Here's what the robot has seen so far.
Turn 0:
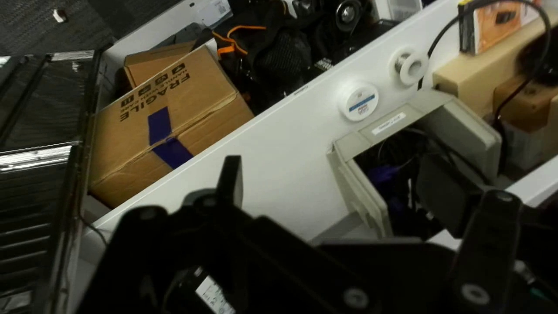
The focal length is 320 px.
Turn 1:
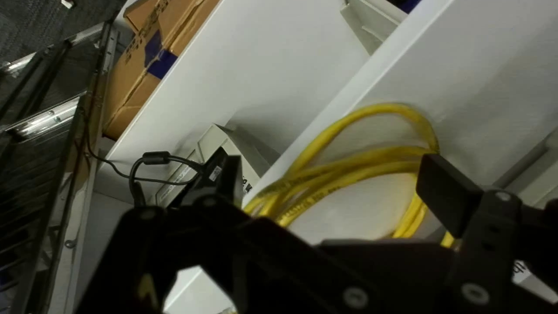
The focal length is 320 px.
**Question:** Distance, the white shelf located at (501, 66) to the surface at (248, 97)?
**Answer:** I'd say 34.8cm.

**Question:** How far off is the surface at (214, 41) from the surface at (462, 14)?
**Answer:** The distance is about 33.7cm.

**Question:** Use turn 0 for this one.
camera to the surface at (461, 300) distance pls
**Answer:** I'd estimate 6.8cm.

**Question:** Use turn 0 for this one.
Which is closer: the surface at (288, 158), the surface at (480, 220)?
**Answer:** the surface at (480, 220)

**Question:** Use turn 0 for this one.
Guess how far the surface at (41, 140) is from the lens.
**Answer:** It's about 64.7cm away.

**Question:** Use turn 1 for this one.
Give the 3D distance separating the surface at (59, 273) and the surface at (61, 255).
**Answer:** roughly 2.1cm

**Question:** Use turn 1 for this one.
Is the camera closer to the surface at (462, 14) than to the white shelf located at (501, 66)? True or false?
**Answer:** True.

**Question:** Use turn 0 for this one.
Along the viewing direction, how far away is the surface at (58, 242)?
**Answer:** Its depth is about 44.0cm.

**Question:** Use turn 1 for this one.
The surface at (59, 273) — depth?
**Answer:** It's 33.1cm away.

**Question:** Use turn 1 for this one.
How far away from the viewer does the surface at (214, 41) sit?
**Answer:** About 43.2cm.

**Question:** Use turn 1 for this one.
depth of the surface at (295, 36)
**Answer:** Looks like 46.2cm.

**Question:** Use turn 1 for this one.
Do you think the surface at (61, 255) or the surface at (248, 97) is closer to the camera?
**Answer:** The surface at (61, 255) is the nearer one.

